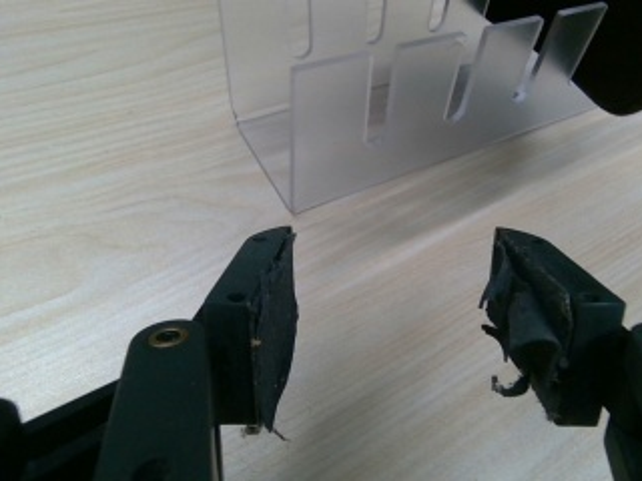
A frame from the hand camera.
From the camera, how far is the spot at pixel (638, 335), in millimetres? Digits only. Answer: 64
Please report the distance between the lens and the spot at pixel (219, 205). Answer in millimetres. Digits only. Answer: 183
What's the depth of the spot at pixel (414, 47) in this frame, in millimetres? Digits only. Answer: 141
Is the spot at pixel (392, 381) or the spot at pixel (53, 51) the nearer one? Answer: spot at pixel (392, 381)
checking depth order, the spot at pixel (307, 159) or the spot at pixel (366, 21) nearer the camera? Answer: spot at pixel (307, 159)
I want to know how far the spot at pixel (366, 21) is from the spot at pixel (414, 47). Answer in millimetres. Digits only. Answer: 70
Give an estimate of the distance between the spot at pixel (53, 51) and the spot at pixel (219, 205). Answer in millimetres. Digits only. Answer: 143
